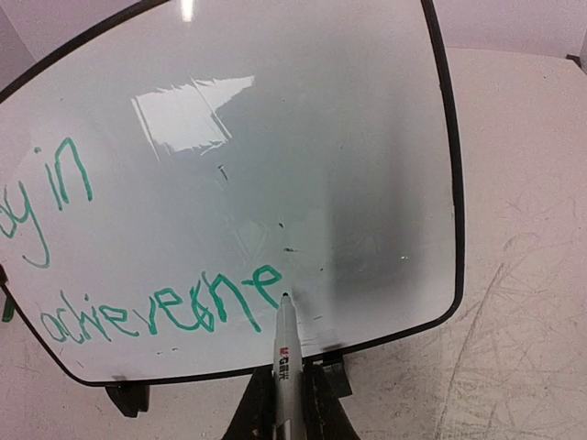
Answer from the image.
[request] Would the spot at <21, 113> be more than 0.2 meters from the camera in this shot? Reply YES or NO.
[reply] NO
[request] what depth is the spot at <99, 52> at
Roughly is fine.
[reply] 0.11 meters
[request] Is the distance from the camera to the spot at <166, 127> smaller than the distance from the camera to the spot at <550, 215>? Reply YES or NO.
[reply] YES
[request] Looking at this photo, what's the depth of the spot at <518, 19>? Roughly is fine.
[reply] 0.35 meters
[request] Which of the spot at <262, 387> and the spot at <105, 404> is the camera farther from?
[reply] the spot at <105, 404>
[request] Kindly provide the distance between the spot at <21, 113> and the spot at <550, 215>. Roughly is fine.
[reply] 0.39 meters
